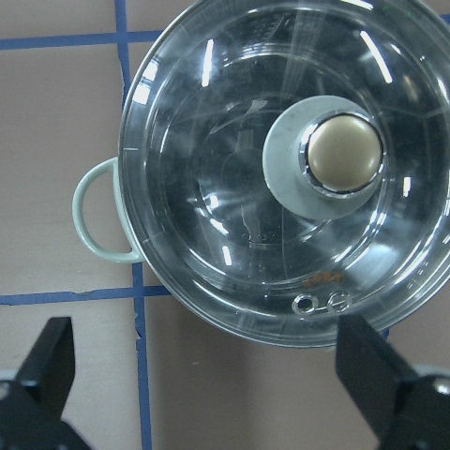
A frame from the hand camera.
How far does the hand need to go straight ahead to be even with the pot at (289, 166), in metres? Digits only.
0.09
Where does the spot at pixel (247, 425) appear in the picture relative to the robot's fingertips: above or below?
below
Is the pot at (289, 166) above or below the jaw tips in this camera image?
above
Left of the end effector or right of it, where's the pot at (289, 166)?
right
